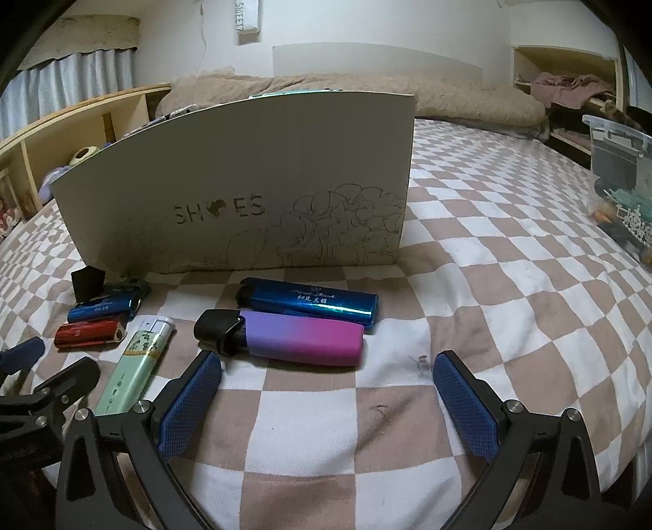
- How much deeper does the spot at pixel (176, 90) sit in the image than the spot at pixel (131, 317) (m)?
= 0.632
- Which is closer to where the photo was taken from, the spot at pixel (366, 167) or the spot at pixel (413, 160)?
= spot at pixel (366, 167)
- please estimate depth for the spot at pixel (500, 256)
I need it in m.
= 0.160
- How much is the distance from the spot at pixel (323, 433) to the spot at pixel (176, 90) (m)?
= 1.364
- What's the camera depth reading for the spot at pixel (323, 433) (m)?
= 0.081
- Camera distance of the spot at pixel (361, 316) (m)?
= 0.120
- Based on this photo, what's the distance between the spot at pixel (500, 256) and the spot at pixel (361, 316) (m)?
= 0.128
